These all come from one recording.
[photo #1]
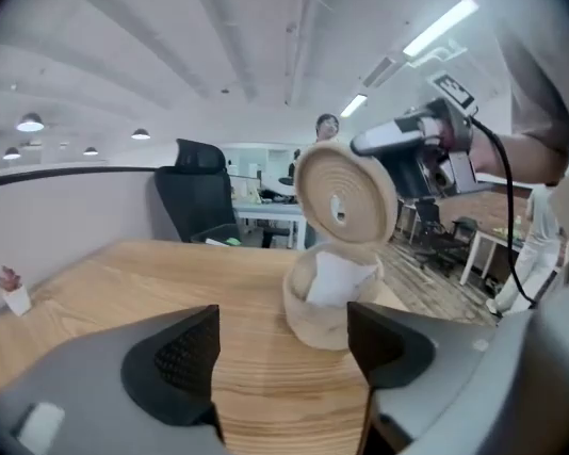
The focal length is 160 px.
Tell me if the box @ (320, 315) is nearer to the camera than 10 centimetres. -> No
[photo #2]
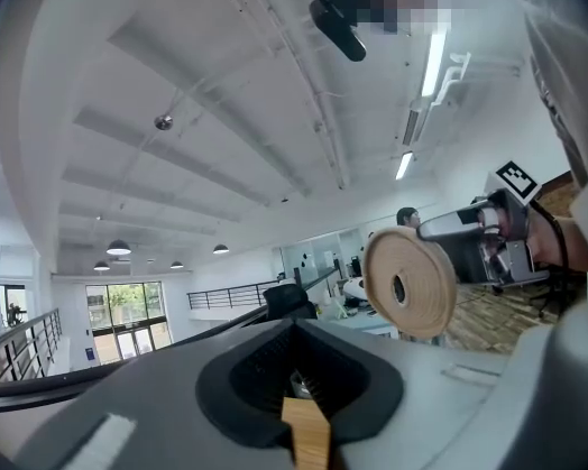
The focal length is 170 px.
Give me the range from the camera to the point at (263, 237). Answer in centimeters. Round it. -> 625 centimetres
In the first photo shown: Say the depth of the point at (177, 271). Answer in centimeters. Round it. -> 33 centimetres
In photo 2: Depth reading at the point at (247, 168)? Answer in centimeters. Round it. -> 399 centimetres
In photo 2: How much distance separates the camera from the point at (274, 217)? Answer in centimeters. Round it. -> 620 centimetres
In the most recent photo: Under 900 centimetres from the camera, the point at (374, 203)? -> Yes
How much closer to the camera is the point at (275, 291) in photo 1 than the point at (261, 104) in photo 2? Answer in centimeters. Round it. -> 197 centimetres
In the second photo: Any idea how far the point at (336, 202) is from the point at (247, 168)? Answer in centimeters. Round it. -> 303 centimetres
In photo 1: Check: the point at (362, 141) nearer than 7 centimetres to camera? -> No
